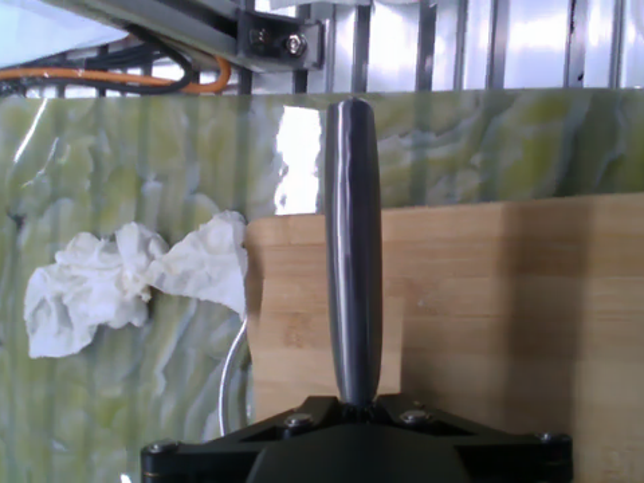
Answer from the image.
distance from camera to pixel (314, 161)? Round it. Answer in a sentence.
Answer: Pixel (314, 161) appears at a camera distance of 37 centimetres.
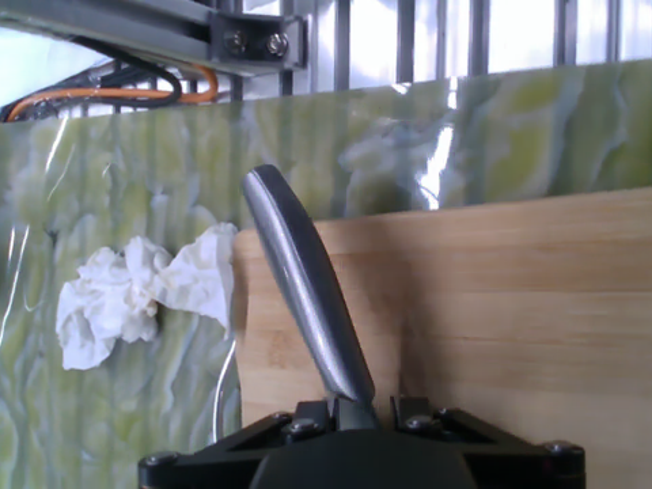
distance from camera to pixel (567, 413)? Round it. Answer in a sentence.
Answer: Pixel (567, 413) appears at a camera distance of 24 centimetres.
